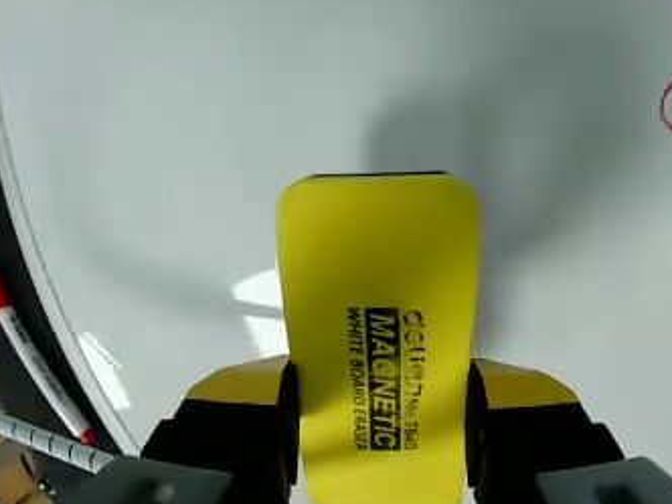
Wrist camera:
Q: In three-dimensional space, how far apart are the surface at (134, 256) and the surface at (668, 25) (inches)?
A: 10.8in
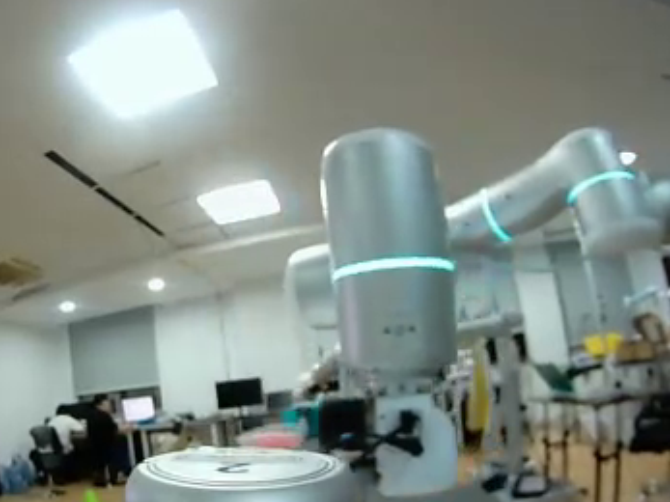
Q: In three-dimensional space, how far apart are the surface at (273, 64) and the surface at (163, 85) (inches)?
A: 23.5in
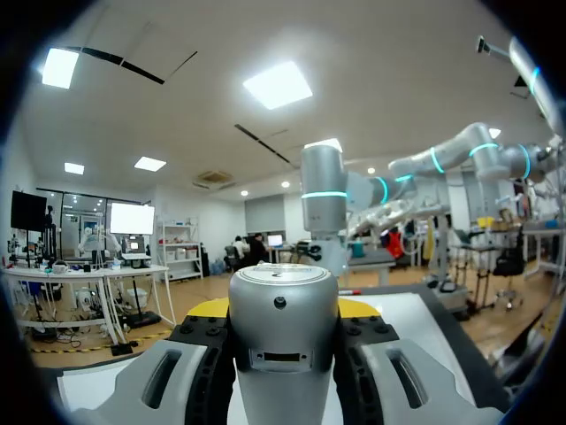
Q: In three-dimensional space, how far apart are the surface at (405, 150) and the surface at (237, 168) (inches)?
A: 145.5in
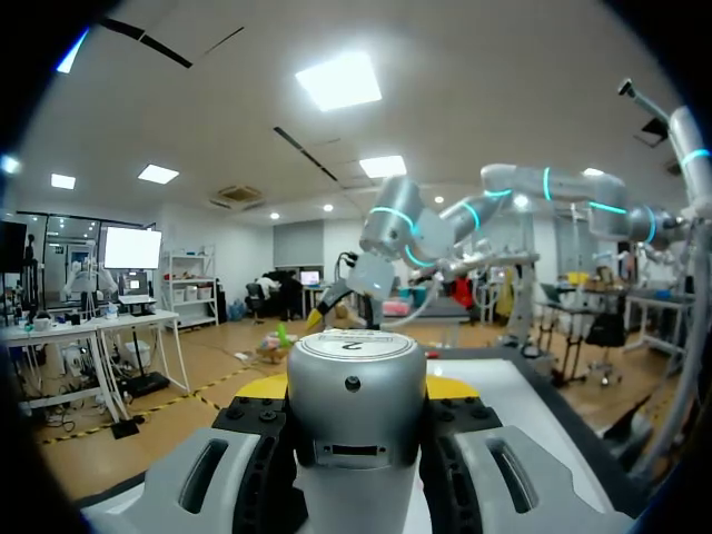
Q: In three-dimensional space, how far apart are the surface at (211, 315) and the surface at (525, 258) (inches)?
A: 211.2in
